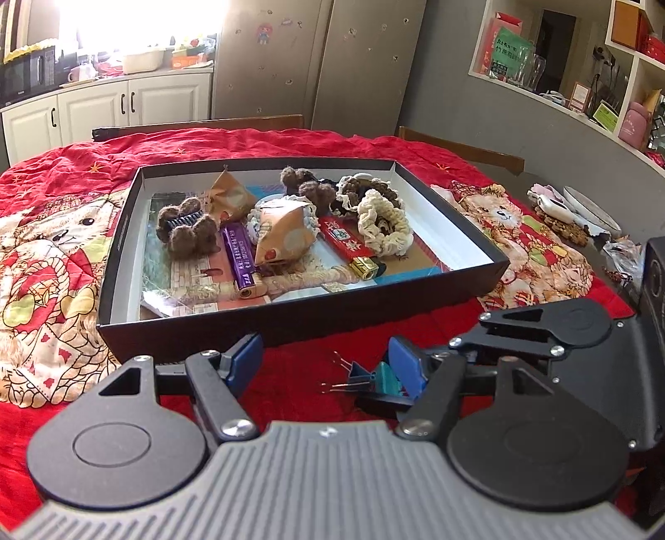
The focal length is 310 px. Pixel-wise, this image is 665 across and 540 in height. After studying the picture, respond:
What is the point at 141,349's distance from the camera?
0.148 meters

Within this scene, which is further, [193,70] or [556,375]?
[193,70]

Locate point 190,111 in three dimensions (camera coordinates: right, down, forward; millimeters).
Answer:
(-730, -803, 1368)

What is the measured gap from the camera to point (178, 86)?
125.7 cm

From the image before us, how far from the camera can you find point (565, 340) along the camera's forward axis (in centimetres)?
13.0

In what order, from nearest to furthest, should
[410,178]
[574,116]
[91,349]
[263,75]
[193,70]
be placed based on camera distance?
[91,349], [410,178], [574,116], [263,75], [193,70]

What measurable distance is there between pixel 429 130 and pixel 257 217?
4.455 feet

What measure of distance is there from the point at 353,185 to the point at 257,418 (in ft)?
0.748

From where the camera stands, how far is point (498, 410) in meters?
0.060

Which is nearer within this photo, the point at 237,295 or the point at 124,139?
the point at 237,295

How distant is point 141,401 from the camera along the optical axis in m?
0.064

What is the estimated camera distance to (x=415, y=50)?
1214 mm

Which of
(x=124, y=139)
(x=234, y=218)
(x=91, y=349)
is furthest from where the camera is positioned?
(x=124, y=139)

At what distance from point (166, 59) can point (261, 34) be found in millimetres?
758

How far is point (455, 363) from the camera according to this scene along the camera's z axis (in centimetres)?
9.6

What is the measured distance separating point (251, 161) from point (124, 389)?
0.952 ft

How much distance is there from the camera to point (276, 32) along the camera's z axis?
98.6 centimetres

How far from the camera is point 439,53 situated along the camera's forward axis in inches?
45.80

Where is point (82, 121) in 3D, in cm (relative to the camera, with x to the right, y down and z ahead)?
(-132.3, -76.6, 111.8)

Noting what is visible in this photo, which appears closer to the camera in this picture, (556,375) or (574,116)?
(556,375)

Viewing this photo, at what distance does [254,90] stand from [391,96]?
0.667 meters

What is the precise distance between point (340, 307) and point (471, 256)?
0.556 feet

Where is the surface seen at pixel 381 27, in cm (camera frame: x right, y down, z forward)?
(23.6, -108.1, 109.2)
